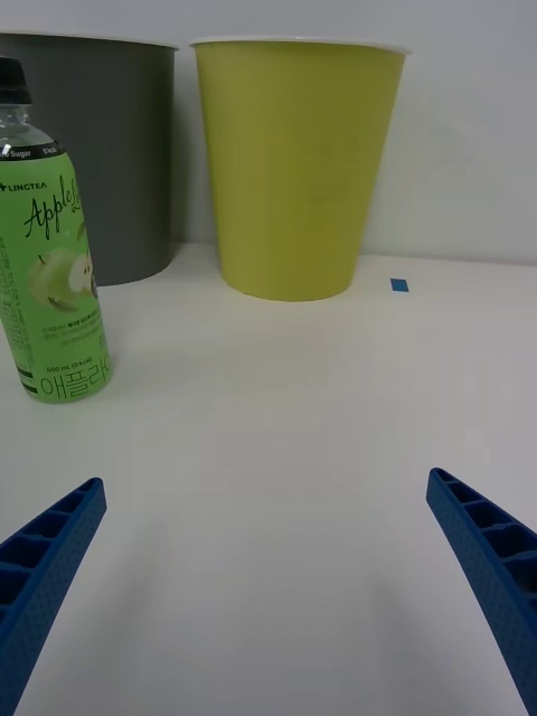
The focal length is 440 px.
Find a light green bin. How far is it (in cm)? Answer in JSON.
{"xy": [295, 163], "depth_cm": 38.9}
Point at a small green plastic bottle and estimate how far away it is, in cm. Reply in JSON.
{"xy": [47, 257], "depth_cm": 26.1}
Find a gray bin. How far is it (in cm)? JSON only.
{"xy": [107, 152], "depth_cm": 41.9}
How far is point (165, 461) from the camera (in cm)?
27.2
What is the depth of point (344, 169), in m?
0.401
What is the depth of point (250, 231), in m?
0.439
